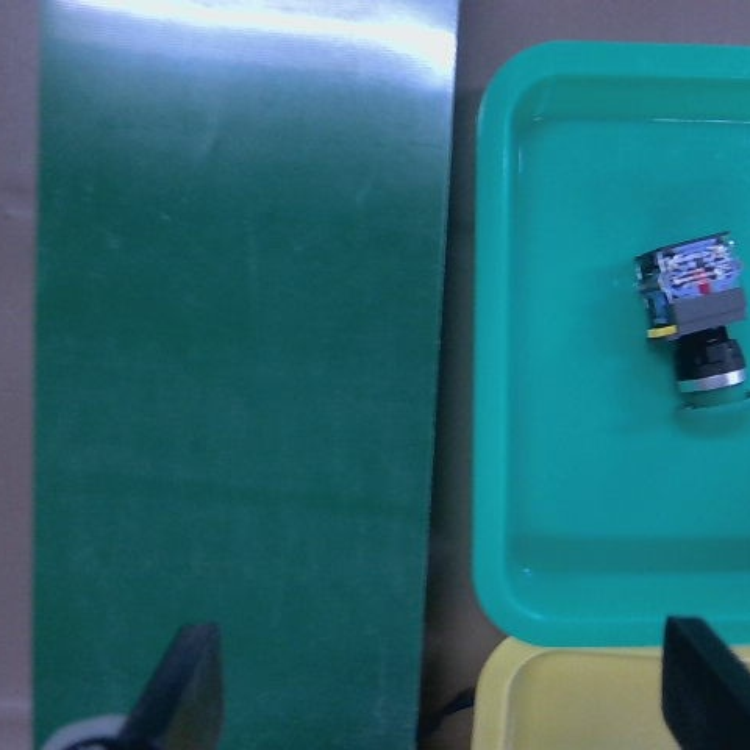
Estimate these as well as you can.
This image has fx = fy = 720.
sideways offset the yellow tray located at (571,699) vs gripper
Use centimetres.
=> 7.9 centimetres right
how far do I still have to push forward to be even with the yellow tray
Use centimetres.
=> 18.4 centimetres
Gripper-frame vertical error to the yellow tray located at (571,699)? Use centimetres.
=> 11.8 centimetres down
